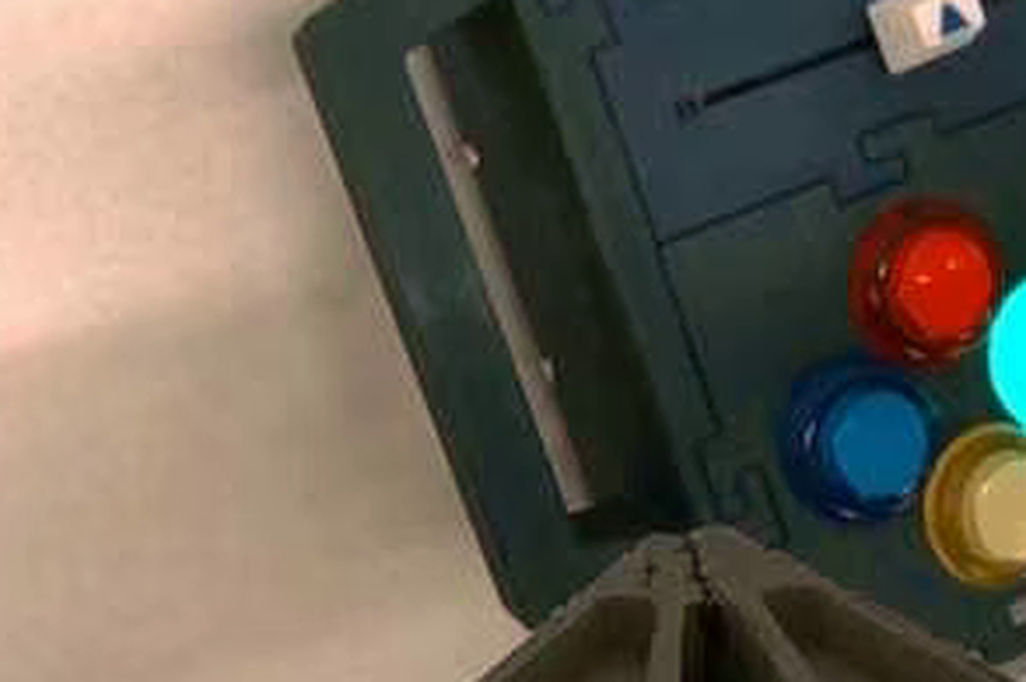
Width across the red button, please. 0.028 meters or so.
